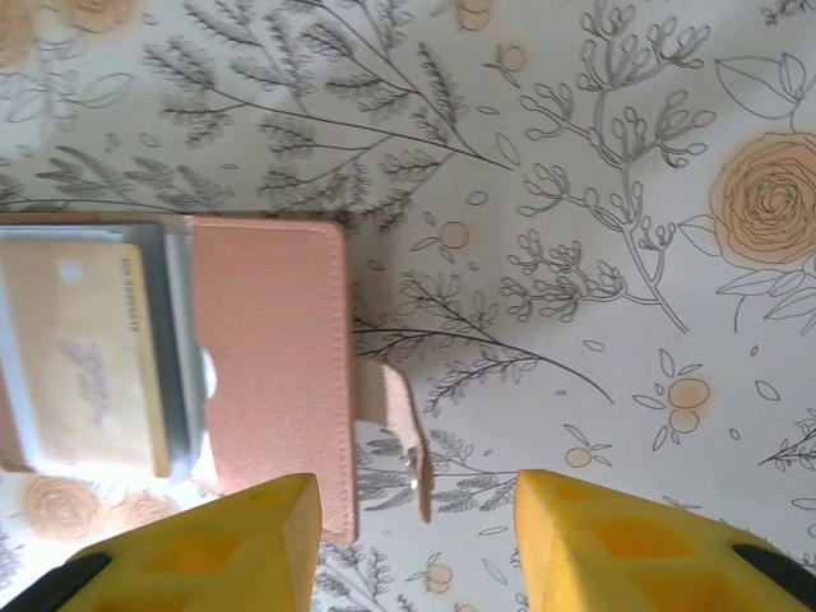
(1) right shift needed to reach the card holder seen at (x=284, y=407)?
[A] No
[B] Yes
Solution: [A] No
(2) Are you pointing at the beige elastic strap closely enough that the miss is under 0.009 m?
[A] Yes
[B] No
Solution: [B] No
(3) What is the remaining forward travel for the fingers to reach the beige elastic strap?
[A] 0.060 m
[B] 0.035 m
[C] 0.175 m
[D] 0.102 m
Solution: [A] 0.060 m
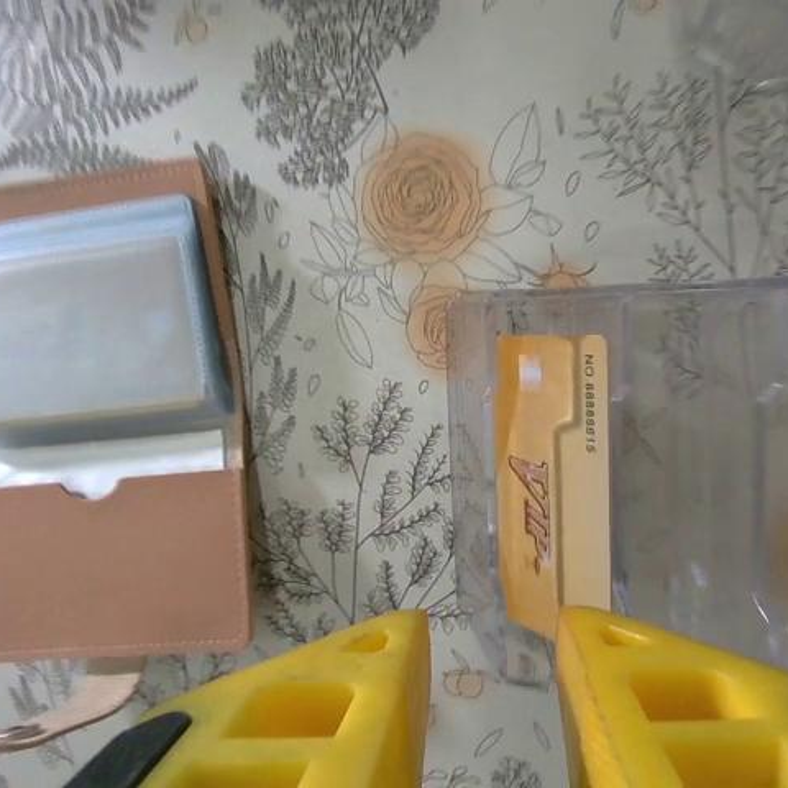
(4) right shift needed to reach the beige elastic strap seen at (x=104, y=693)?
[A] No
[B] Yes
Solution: [A] No
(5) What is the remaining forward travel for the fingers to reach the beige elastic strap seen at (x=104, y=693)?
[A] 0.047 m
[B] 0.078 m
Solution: [B] 0.078 m
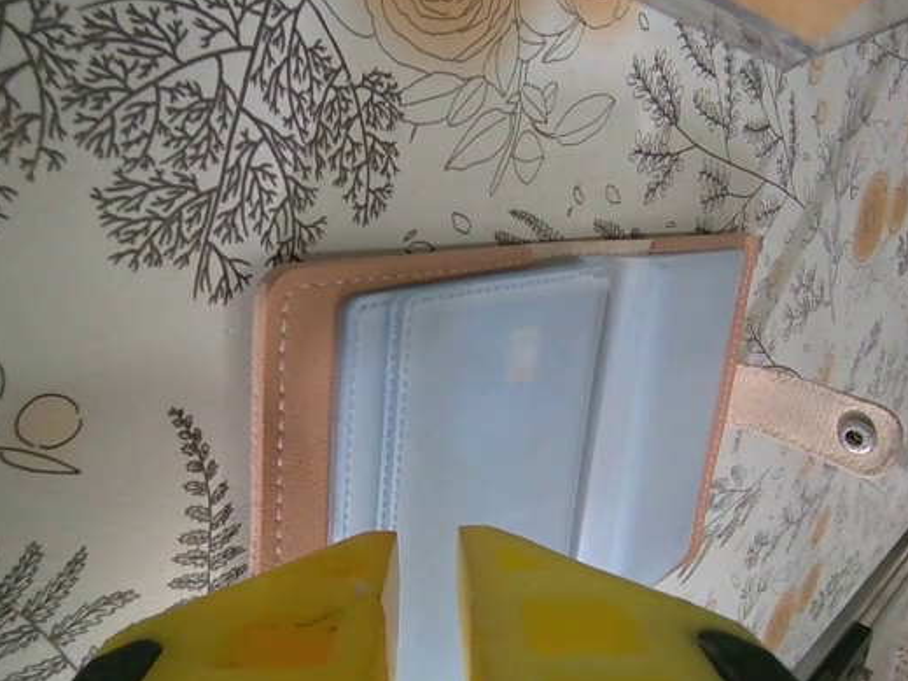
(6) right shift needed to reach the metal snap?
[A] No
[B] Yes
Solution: [B] Yes
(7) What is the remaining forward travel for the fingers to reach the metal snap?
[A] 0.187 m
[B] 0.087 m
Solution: [B] 0.087 m
